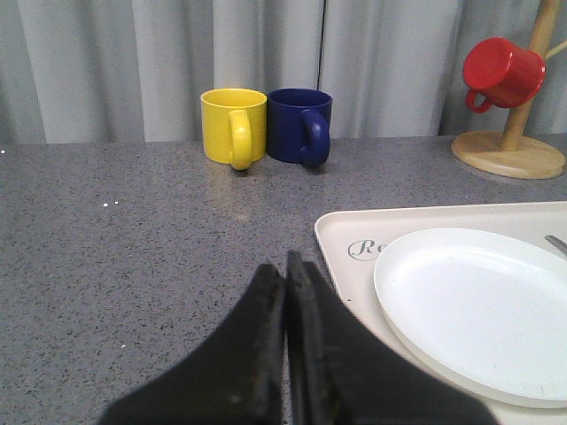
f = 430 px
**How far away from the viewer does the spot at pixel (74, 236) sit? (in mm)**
around 426 millimeters

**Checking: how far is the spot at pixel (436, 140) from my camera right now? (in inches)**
around 27.0 inches

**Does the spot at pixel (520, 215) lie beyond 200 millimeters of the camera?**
yep

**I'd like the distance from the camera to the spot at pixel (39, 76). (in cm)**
around 58.2 centimeters

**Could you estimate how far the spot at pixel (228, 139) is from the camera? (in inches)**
around 22.0 inches

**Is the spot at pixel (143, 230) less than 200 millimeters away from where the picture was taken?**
nope

